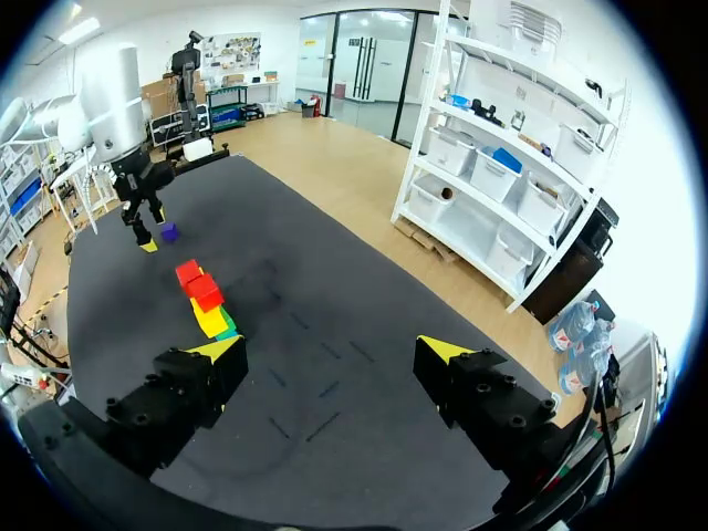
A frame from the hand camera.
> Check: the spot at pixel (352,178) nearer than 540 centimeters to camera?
Yes.
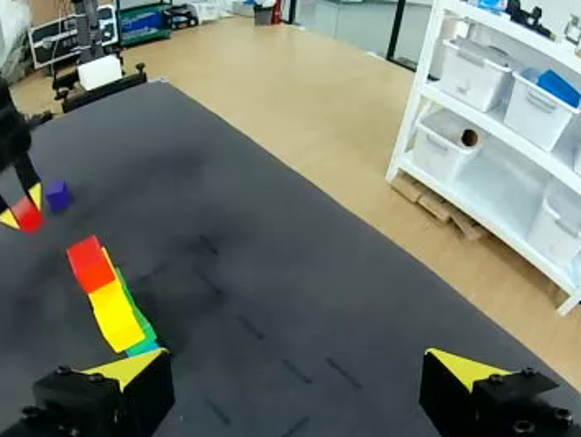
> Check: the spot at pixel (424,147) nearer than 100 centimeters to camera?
No.
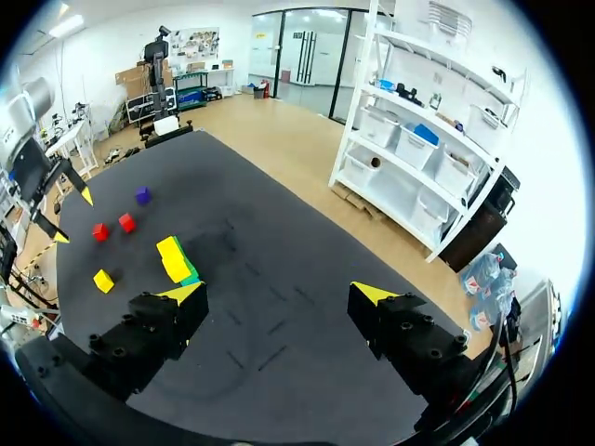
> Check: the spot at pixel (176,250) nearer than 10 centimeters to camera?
No.
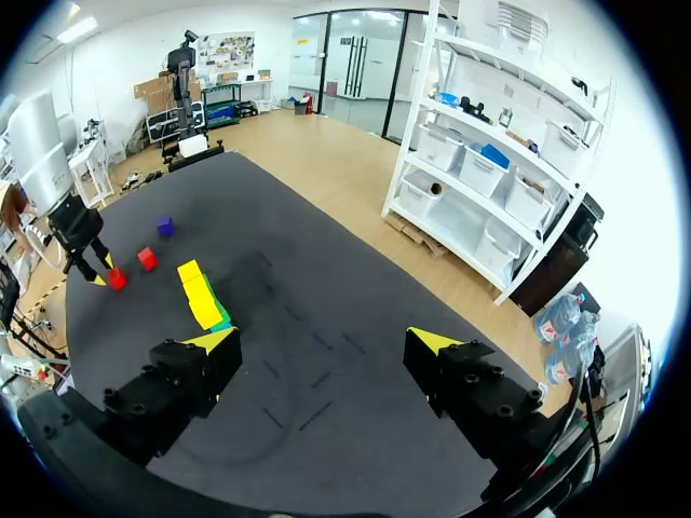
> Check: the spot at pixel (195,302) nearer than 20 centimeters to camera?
No.
